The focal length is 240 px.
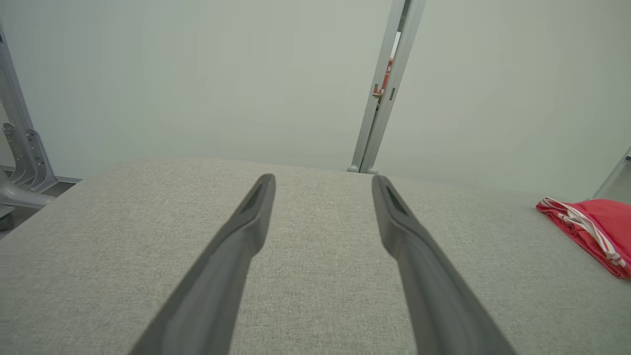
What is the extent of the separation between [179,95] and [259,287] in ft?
2.078

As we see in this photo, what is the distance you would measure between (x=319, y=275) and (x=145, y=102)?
2.319 feet

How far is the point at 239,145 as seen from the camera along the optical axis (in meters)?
0.745

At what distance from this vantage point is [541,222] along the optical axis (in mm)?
416

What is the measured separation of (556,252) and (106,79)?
104.3 centimetres

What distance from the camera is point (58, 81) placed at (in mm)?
624

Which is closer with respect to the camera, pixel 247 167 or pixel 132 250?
pixel 132 250

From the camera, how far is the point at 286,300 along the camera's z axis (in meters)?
0.220

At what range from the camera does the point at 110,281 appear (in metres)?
0.211

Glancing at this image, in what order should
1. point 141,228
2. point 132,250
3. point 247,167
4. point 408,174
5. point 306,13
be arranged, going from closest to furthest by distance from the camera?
point 132,250, point 141,228, point 247,167, point 306,13, point 408,174

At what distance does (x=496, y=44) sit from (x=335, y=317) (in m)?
0.813

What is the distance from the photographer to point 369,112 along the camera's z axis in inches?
28.49

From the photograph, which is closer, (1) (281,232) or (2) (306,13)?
(1) (281,232)

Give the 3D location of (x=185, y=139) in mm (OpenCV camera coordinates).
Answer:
(-392, -93, 726)

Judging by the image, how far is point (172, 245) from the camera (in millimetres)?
254

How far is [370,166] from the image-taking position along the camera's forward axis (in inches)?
32.00

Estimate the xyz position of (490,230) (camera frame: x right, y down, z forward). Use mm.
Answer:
(272, 94, 362)

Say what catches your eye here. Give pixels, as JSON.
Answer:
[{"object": "garment", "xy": [594, 232]}]
